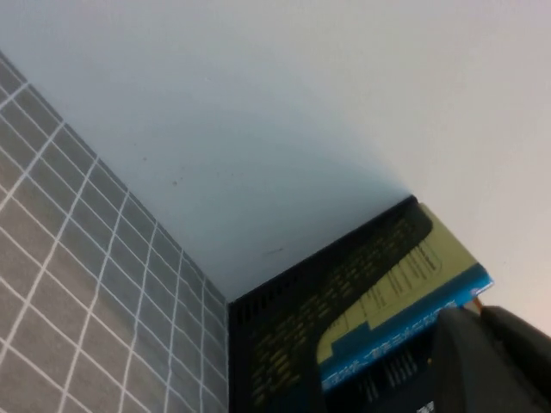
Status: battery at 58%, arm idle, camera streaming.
### For this image, is the point at (284, 327) less than 200 millimeters away from the camera?
No

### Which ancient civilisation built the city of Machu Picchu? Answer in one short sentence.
Machu Picchu was built by the Inca.

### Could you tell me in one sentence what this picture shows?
A tilted view shows a grey surface with a grid of pale lines, a plain pale wall, and a dark object with a yellow and blue printed item, with part of a dark gripper at the lower right.

### For this photo, is the point at (329, 231) or the point at (442, 347) closer to the camera?
The point at (442, 347)

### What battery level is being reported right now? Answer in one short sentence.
The battery level is 58%.

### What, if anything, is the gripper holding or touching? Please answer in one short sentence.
The dark gripper is close to the printed item at the lower right, but it isn't clear whether it is touching it.

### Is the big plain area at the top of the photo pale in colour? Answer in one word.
Yes

